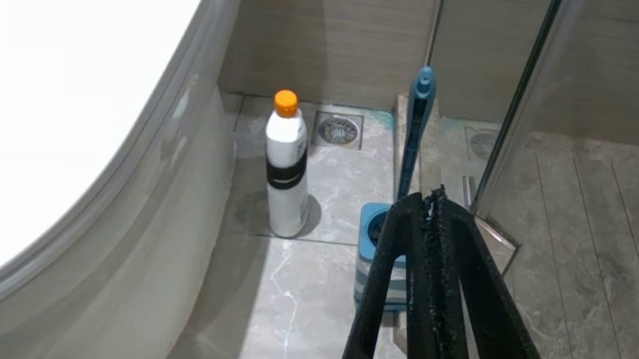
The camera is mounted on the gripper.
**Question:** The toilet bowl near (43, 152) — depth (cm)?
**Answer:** approx. 40.8 cm

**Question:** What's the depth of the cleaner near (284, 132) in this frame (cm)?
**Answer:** approx. 74.9 cm

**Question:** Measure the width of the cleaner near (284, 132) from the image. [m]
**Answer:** approx. 0.061 m

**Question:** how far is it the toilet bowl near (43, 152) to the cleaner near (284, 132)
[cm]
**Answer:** approx. 37.4 cm

